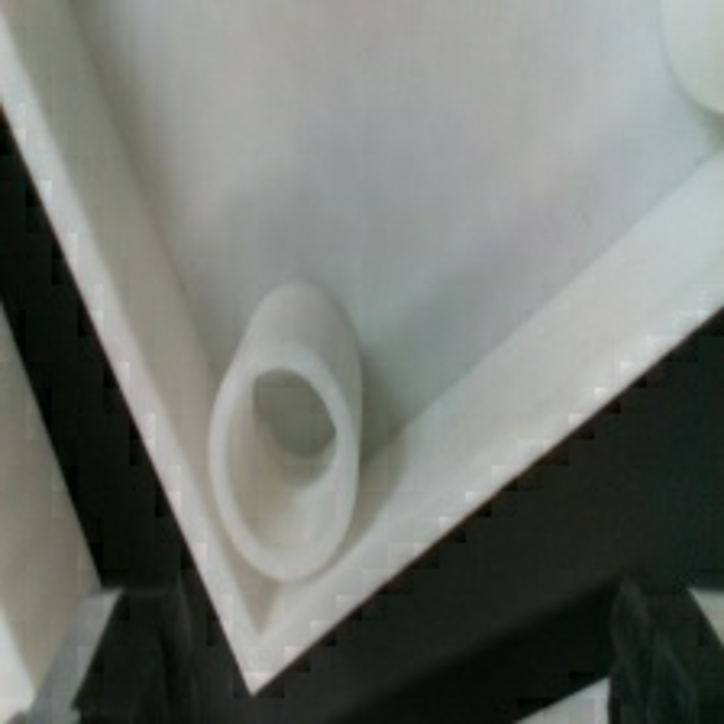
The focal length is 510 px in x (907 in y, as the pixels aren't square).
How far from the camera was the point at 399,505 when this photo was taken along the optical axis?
11.5cm

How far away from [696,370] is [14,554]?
17.6 cm

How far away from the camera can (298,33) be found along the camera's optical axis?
11.8cm

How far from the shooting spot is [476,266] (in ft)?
0.414

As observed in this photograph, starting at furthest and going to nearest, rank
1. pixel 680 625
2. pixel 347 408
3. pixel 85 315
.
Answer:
pixel 85 315
pixel 347 408
pixel 680 625

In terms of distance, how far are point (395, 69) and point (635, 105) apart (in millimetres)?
55

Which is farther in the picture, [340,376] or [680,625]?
[340,376]

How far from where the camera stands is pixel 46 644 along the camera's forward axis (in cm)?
13.3

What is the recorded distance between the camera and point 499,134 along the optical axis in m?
0.120

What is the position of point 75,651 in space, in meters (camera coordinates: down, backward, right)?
(0.023, -0.072, -0.041)

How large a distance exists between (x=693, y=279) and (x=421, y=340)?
59mm

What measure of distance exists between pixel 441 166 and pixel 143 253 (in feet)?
0.232

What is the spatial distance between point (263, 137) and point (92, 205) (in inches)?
1.49

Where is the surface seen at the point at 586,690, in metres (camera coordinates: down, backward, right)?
(0.056, -0.154, 0.066)

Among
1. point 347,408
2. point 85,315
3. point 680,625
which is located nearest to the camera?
point 680,625

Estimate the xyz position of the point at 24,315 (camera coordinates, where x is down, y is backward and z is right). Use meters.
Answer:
(-0.006, -0.137, -0.092)

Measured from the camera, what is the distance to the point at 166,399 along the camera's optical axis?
111mm

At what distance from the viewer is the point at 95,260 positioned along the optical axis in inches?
4.08

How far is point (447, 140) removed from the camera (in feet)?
0.397

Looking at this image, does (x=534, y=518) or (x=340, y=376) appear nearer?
(x=340, y=376)

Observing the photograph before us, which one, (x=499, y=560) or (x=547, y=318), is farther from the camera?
(x=499, y=560)

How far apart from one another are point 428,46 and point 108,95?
0.075 m

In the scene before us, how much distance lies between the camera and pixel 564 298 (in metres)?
0.125
